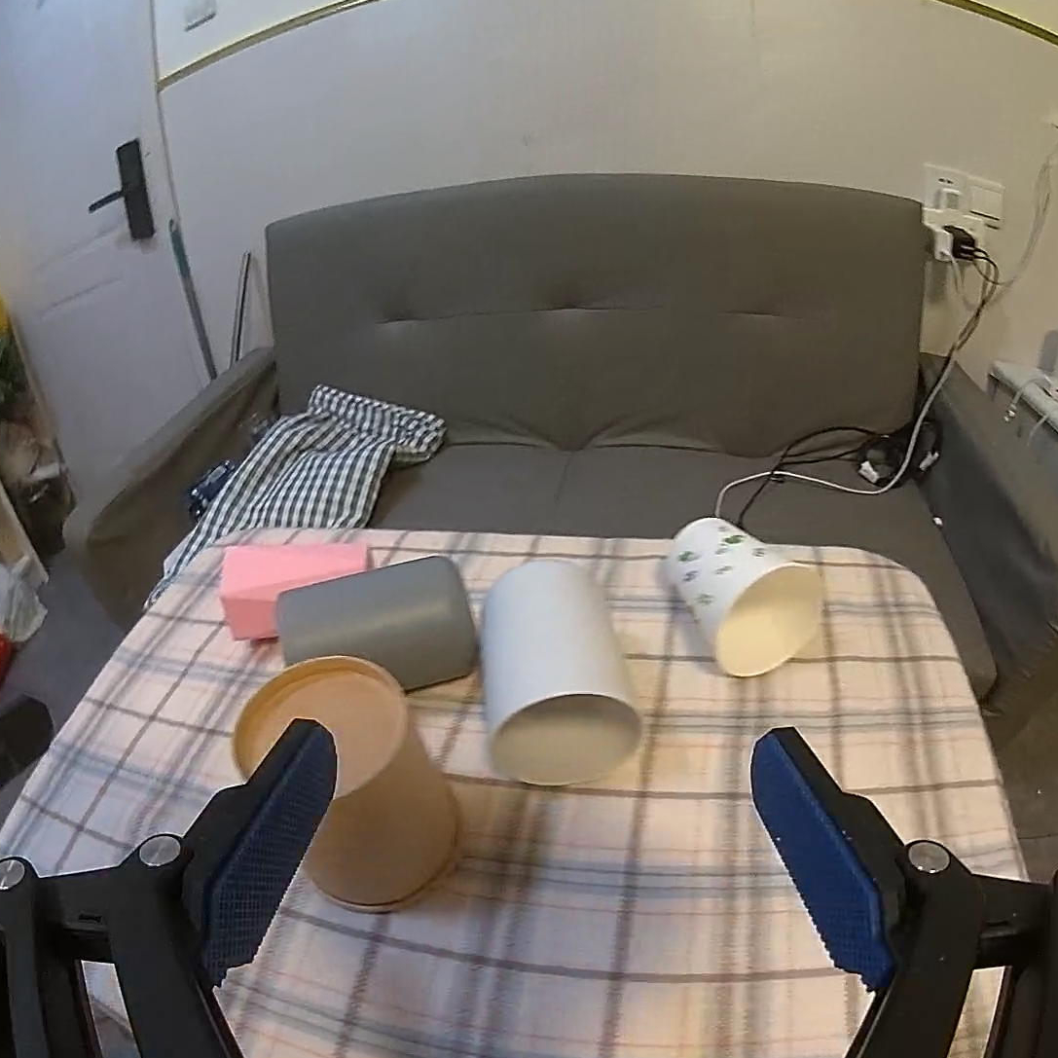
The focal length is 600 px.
For someone standing across from the camera and looking straight back at it, is the plain white cup at [527, 617] to the right or left of the leaf-print paper cup at [748, 626]?
Right
Suppose I rotate this shot 90° clockwise to make it portrait. Will the grey cup at [402, 617] sit lower or higher in the frame than the leaf-print paper cup at [748, 626]?
Higher
If the picture were flipped upside down, would the brown paper cup at [386, 837] be below the plain white cup at [527, 617]?
No
Sweeping a ruler's edge bottom-to-top across the picture, which object does it meet first, the grey cup at [402, 617] or the brown paper cup at [386, 837]?
The brown paper cup
Would a stick that only spans the distance from the camera to the leaf-print paper cup at [748, 626] be long enough to touch the brown paper cup at [386, 837] from the camera?
Yes
